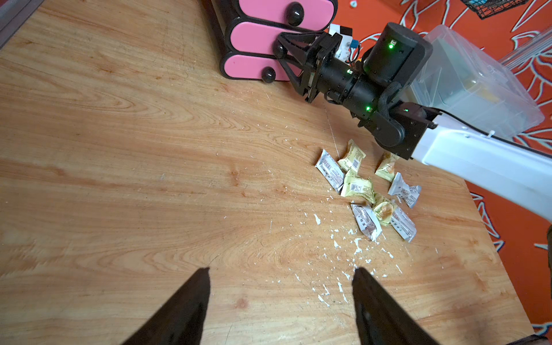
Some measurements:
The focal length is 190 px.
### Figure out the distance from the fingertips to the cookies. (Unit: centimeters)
33.8

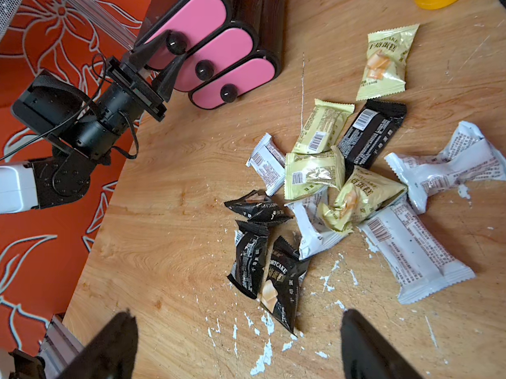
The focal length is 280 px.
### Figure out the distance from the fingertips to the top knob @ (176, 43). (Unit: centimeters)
39.6

